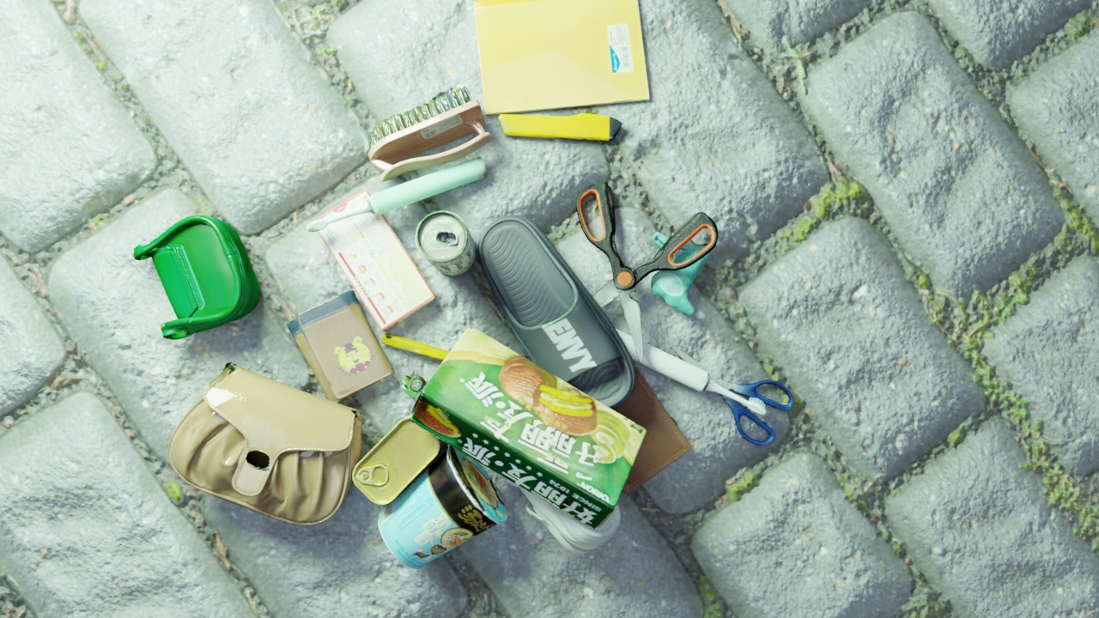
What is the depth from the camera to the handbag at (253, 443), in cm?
90.0
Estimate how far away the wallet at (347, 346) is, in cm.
94.3
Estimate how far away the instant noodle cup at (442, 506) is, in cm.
91.1
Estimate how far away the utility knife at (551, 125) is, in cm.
97.3
